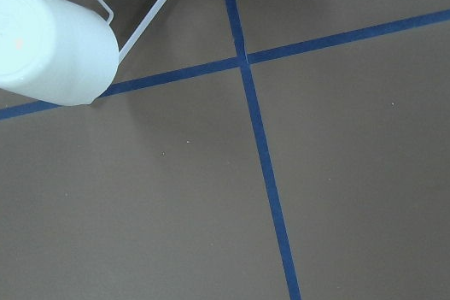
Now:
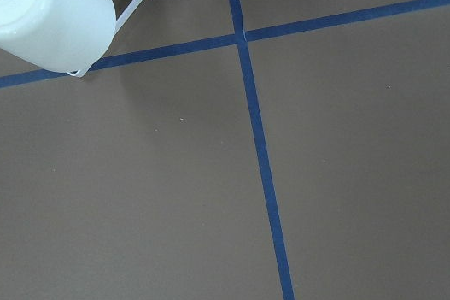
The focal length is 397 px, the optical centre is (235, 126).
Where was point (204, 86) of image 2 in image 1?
[208, 109]
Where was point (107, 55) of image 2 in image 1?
[113, 82]
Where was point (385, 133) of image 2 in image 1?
[390, 150]
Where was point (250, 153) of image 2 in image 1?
[256, 173]
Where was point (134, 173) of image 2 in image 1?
[143, 196]
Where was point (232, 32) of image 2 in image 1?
[235, 55]
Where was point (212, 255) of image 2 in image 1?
[221, 274]
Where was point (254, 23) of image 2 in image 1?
[255, 46]
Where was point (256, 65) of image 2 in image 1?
[259, 87]
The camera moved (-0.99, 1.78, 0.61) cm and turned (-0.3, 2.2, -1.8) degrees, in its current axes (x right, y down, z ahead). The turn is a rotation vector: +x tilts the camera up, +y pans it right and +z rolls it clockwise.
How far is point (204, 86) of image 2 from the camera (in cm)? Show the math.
Same point in image 1: (208, 109)
Lens distortion: small
With the camera's turn undone = (208, 109) rotated by (0.3, -2.2, 1.8) degrees = (193, 106)
Disparity in y = 106 − 86 = 20 px
Pixels from centre = 106 − 126 = -20 px
Depth = (focal length × move down − pixels from centre × move ahead) ÷ disparity = (397 × 1.78 − (-20) × 0.61) ÷ 20 = (706.66 − (-12.2)) ÷ 20 = 718.86 ÷ 20 = 35.9 cm
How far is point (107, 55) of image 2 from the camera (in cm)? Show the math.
Same point in image 1: (113, 82)
Lens distortion: small
With the camera's turn undone = (113, 82) rotated by (0.3, -2.2, 1.8) degrees = (98, 75)
Disparity in y = 75 − 55 = 20 px
Pixels from centre = 75 − 126 = -51 px
Depth = (focal length × move down − pixels from centre × move ahead) ÷ disparity = (397 × 1.78 − (-51) × 0.61) ÷ 20 = (706.66 − (-31.11)) ÷ 20 = 737.77 ÷ 20 = 36.9 cm
